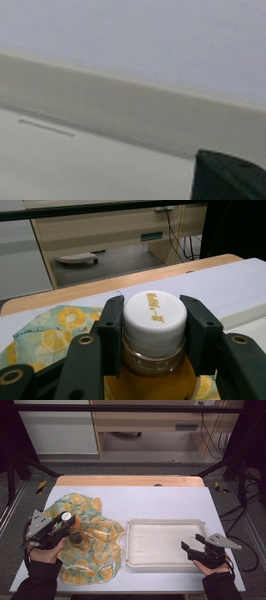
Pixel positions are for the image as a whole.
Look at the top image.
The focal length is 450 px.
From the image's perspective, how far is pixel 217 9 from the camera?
1.230ft

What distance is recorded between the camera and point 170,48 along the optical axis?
1.077ft

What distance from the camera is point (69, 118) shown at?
258 millimetres

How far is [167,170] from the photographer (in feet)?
0.782

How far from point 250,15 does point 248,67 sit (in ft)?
0.218

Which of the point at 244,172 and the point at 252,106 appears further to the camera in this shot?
the point at 252,106

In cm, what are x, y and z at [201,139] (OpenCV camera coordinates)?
(3.2, 2.0, 24.0)

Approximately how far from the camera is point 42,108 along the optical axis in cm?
26.0

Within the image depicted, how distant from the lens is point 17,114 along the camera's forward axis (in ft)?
0.855

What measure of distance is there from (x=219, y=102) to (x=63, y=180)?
0.273 ft

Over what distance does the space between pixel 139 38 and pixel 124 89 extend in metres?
0.105

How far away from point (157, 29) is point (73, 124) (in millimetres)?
120

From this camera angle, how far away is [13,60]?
25.0 cm

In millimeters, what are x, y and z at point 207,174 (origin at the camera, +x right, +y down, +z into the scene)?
(15, 16, 101)

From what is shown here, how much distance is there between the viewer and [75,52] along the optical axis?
31.9 centimetres
